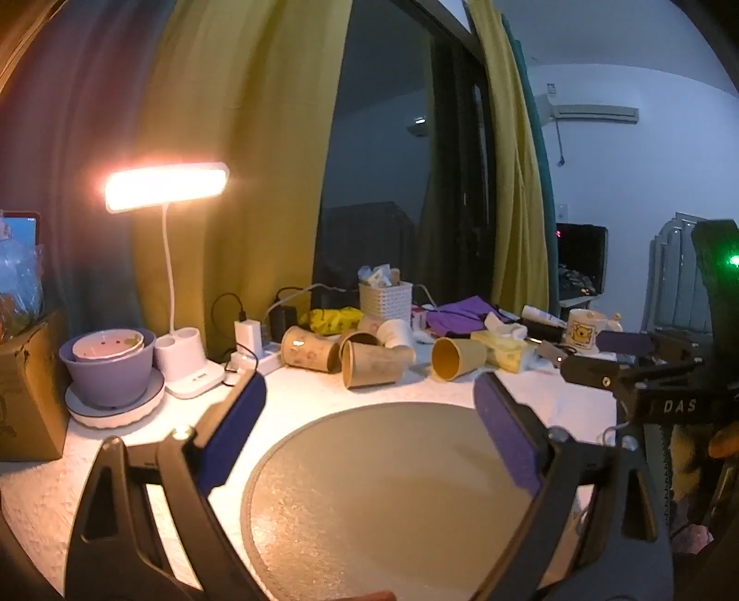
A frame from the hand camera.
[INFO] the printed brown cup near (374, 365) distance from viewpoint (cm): 39.9
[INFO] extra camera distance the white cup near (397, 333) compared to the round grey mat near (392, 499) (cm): 29.0
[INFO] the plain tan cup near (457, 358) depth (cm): 43.4
